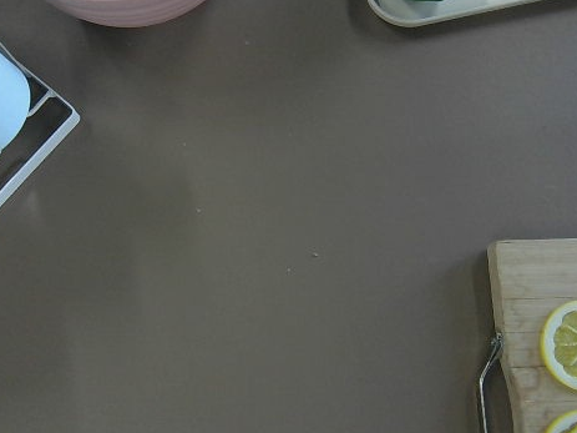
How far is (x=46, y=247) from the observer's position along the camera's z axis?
0.403 m

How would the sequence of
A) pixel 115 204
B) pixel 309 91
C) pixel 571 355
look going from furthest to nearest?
pixel 309 91
pixel 115 204
pixel 571 355

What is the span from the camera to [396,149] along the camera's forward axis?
43.3 centimetres

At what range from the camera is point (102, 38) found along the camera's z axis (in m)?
0.447

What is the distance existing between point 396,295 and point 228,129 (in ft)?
0.560

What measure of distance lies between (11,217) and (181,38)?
188 mm

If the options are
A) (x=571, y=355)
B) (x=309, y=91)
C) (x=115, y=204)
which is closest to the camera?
(x=571, y=355)

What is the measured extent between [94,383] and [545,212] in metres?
0.337

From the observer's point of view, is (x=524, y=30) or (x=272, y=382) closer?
(x=272, y=382)

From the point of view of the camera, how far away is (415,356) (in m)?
0.398

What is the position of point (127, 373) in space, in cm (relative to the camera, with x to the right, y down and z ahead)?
(-10.8, 10.6, 38.3)

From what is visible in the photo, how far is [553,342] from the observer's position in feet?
1.238

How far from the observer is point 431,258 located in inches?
16.32

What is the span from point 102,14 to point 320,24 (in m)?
0.169

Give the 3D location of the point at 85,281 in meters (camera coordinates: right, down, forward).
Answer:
(-0.143, 0.046, 0.398)

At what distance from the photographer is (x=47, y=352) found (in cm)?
38.4

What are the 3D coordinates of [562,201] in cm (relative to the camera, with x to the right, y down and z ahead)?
(19.6, -1.1, 42.9)

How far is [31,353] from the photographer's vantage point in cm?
38.3

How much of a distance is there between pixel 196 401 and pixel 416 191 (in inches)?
8.39

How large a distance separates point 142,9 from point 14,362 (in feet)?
0.831

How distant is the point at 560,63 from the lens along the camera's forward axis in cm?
45.5

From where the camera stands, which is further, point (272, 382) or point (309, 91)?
point (309, 91)

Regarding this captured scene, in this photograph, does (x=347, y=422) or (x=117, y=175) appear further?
(x=117, y=175)
